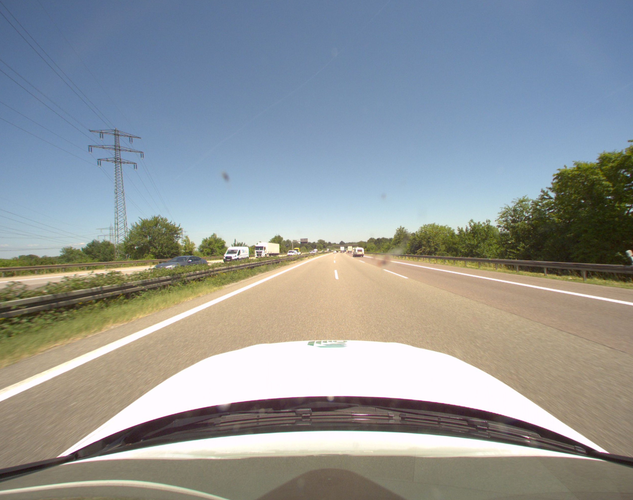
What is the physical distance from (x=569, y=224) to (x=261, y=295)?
65.1 feet

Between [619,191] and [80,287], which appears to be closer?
[80,287]

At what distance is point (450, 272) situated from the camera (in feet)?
49.4

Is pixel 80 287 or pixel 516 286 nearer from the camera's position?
pixel 80 287

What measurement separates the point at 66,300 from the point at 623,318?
40.0ft

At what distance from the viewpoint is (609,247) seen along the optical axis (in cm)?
1272

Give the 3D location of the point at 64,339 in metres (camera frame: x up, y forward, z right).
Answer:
(-1.60, 4.55, -4.52)

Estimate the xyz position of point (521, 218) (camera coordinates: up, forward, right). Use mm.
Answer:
(2636, 19934, 17304)

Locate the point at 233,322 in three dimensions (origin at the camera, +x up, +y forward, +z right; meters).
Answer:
(-1.56, 5.42, -1.80)

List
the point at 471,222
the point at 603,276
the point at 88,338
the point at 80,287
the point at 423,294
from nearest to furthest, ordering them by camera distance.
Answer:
the point at 88,338 < the point at 80,287 < the point at 423,294 < the point at 603,276 < the point at 471,222

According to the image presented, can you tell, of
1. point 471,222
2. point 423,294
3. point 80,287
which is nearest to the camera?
point 80,287

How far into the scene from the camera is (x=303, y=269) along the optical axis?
1983 centimetres

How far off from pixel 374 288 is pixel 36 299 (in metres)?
9.12

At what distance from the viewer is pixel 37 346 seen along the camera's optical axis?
416 centimetres

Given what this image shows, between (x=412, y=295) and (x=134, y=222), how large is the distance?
161 ft

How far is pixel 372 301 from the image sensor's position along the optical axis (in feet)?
23.4

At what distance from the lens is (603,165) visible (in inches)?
507

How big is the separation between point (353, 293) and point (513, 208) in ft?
66.5

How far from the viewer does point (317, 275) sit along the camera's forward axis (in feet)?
48.4

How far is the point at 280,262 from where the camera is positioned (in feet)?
93.8

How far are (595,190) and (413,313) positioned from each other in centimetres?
1517

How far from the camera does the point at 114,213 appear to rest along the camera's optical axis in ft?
199

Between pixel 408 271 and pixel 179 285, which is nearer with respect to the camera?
pixel 179 285
